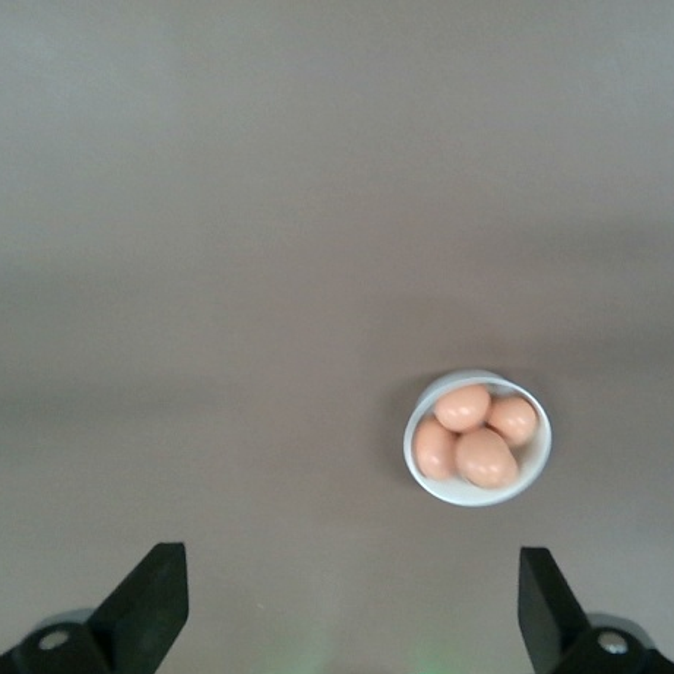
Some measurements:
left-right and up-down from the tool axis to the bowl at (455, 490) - right: 7 cm, then down: 10 cm
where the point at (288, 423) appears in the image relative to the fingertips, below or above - above
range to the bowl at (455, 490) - 49 cm
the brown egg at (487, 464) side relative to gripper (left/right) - right
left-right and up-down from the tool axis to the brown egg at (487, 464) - right: 8 cm, then down: 6 cm
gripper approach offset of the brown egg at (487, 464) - 27 cm
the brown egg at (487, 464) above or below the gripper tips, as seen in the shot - above
